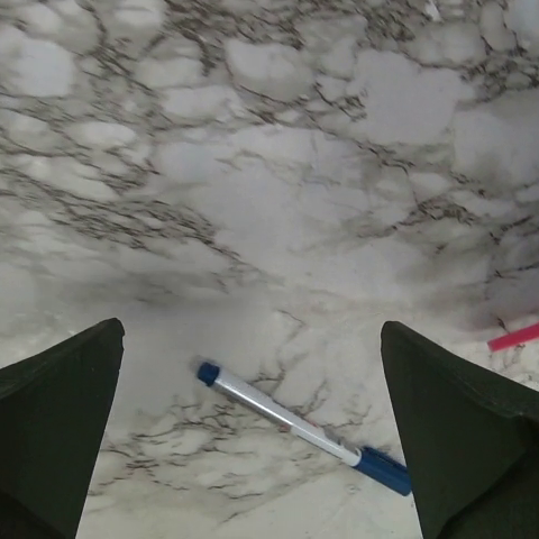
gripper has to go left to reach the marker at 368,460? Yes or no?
no
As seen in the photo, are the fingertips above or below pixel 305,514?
above
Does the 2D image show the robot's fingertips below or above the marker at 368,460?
above
